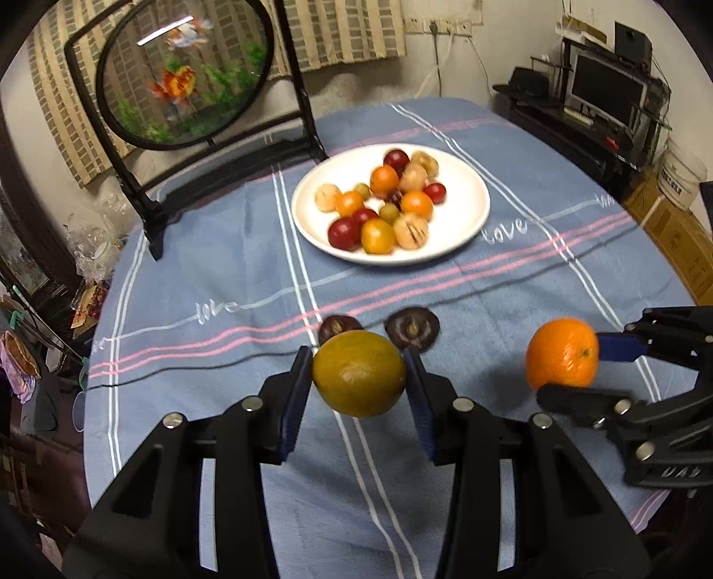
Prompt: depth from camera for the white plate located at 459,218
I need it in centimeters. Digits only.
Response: 32.2

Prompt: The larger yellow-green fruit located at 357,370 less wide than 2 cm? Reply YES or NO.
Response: NO

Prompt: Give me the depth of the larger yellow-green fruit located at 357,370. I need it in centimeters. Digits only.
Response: 10.0

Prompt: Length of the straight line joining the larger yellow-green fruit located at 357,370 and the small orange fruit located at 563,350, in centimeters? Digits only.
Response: 10.1

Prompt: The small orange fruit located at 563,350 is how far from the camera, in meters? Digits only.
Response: 0.103

